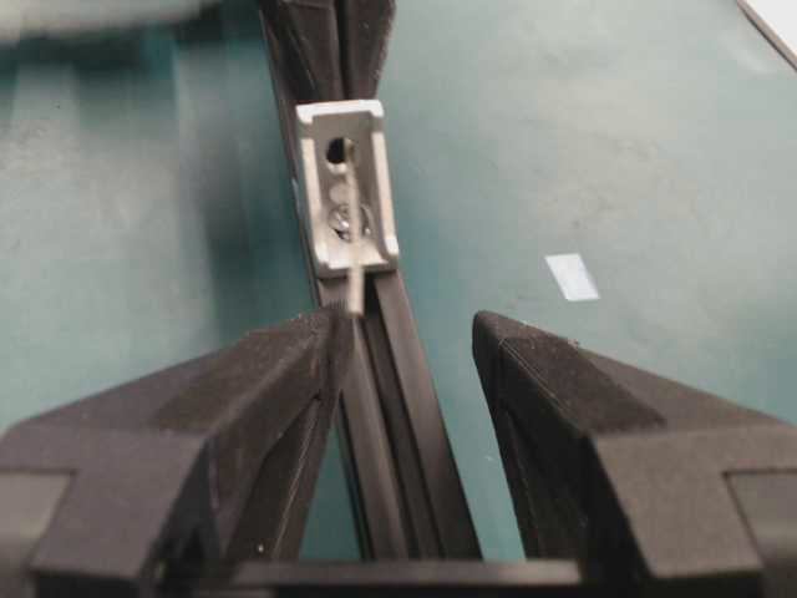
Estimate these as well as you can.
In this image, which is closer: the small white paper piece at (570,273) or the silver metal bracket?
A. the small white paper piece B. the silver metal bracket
B. the silver metal bracket
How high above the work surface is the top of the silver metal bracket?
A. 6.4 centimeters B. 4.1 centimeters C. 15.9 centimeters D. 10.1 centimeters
A. 6.4 centimeters
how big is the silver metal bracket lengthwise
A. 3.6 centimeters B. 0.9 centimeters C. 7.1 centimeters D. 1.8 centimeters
A. 3.6 centimeters
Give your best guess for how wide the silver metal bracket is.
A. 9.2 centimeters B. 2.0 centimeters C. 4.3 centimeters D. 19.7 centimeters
B. 2.0 centimeters
